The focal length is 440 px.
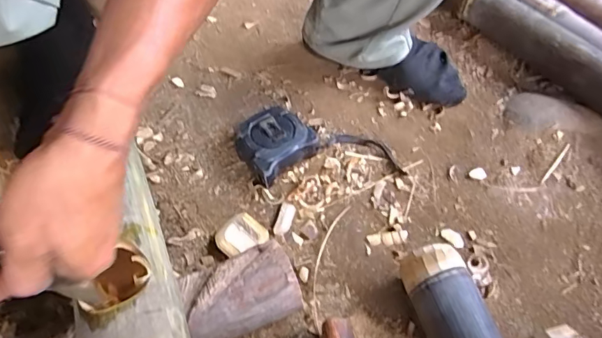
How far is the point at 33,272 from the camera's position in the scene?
24.0 centimetres

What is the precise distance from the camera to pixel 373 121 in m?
0.580

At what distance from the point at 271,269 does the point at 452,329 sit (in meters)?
0.165

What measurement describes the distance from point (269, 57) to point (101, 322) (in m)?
0.444

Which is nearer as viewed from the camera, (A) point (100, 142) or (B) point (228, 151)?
(A) point (100, 142)

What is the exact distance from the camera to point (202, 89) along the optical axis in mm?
602

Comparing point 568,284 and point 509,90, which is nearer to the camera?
point 568,284

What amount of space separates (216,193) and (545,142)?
0.407 metres

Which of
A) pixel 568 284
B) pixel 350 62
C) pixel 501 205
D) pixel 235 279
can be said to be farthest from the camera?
pixel 350 62

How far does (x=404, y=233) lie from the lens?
0.483 m

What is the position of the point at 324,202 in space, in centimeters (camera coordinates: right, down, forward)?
(2.7, 3.9, 50.2)

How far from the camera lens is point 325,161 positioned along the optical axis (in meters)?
0.538

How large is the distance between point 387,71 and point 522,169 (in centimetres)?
21.0

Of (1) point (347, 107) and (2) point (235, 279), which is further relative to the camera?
(1) point (347, 107)

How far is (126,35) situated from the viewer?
0.253 meters

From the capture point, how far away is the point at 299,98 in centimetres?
59.9

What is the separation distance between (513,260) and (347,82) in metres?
0.306

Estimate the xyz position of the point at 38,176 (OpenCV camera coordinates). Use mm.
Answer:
(-139, 4, 233)

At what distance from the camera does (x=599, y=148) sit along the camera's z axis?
0.545 meters

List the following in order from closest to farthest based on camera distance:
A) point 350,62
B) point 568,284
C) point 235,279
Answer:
point 235,279 < point 568,284 < point 350,62

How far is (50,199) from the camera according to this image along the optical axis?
23.4 centimetres

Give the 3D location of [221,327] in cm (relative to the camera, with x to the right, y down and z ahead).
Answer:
(-7.1, 14.1, 39.2)

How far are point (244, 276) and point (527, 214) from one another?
1.078 feet
